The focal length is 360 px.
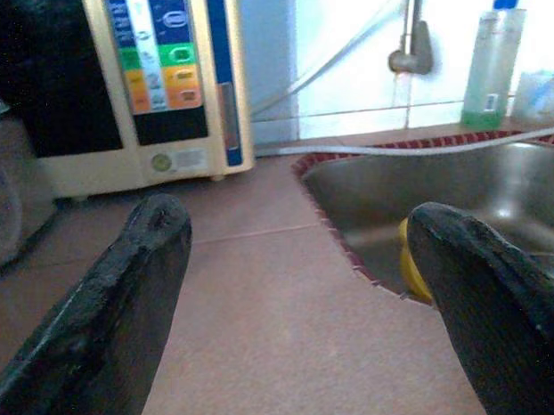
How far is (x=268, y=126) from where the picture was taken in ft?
1.808

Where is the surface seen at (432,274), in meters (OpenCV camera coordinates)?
(0.039, 0.017, 0.090)

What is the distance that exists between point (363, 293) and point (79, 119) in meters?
0.297

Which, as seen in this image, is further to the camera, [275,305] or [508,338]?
[275,305]

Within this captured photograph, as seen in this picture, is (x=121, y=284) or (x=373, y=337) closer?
(x=121, y=284)

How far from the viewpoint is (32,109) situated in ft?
1.069

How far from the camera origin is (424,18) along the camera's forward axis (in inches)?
21.20

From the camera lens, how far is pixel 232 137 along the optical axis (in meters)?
0.384

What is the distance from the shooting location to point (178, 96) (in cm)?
35.1

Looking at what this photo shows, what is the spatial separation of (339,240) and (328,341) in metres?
0.113

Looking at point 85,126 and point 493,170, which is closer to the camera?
point 85,126

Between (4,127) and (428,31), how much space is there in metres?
0.526

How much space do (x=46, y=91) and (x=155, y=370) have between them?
1.095 feet

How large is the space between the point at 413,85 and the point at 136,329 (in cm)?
61.2

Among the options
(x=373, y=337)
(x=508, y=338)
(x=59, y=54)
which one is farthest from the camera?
(x=59, y=54)

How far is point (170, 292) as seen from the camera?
0.084m

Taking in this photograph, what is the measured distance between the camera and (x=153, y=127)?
1.166 feet

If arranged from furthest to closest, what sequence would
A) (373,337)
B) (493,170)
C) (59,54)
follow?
(493,170) → (59,54) → (373,337)

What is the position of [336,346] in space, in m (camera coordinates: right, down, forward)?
(0.035, 0.081, 0.207)

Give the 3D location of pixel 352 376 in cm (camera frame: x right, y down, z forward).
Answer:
(4.0, 9.0, 18.9)

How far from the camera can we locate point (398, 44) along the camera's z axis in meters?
0.540

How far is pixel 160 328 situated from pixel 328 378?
0.138 metres

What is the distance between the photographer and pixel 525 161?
0.544m
